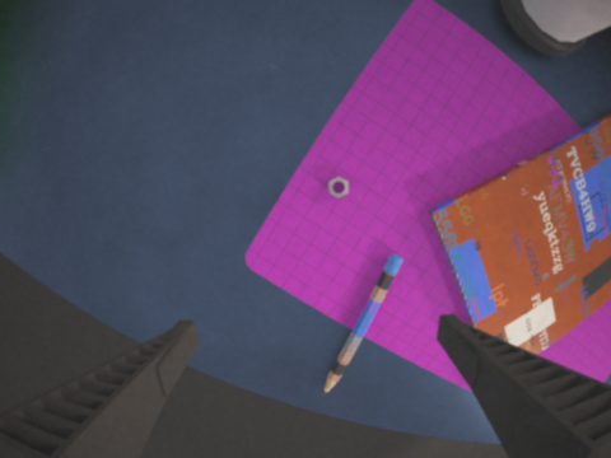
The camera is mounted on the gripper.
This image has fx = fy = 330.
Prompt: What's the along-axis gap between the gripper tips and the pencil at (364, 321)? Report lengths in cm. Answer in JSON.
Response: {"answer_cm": 9.9}

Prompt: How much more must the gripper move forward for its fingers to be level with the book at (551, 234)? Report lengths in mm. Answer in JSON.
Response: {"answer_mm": 91}

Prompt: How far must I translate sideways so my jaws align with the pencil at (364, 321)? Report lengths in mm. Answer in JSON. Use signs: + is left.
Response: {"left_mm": -36}

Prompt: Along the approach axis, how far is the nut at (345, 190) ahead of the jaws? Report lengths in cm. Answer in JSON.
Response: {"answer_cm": 10.4}

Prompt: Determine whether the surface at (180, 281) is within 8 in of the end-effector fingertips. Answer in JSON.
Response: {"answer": true}

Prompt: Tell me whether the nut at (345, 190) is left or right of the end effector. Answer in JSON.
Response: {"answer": "right"}

